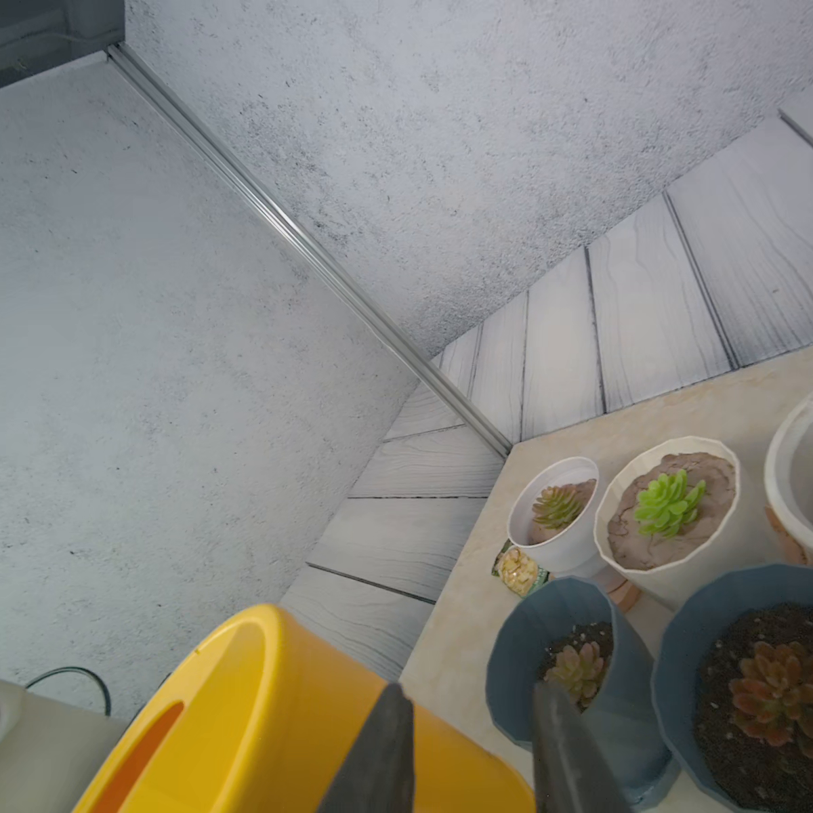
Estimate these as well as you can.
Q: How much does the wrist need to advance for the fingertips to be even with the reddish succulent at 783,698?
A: Around 0.108 meters.
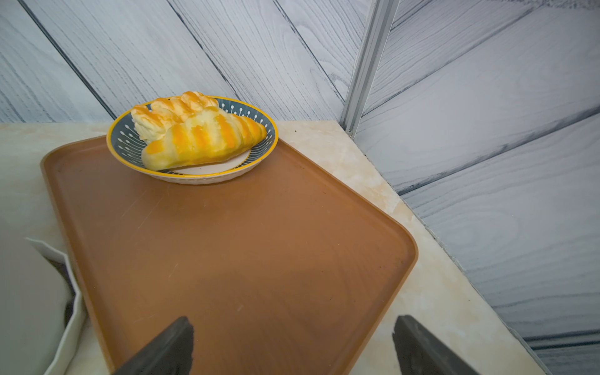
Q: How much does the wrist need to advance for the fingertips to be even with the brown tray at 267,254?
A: Around 0.099 meters.
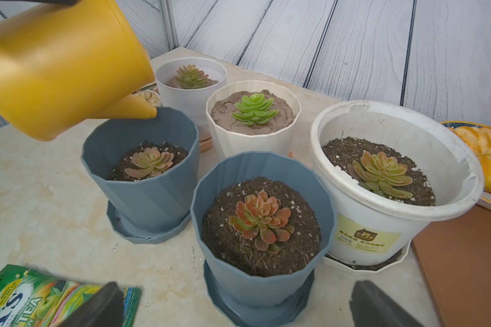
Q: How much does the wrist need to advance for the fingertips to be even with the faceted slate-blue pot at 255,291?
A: Around 0.066 meters.
